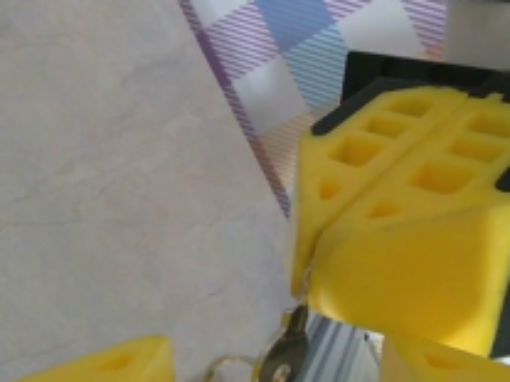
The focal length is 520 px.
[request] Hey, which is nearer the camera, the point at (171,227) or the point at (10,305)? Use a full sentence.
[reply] Checking the point at (171,227) against the point at (10,305), the one with less depth is the point at (10,305).
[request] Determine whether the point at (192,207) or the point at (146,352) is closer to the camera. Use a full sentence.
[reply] Of the point at (192,207) and the point at (146,352), the one in front from the camera's view is the point at (146,352).
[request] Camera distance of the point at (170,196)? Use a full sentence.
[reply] The photo places the point at (170,196) at a depth of 494 mm.
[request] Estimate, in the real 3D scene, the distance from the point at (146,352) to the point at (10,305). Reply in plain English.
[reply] Straight-line distance, the point at (146,352) to the point at (10,305): 265 mm.
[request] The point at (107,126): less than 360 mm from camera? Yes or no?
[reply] No
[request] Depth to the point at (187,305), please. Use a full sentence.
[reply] The distance between the lens and the point at (187,305) is 452 mm.
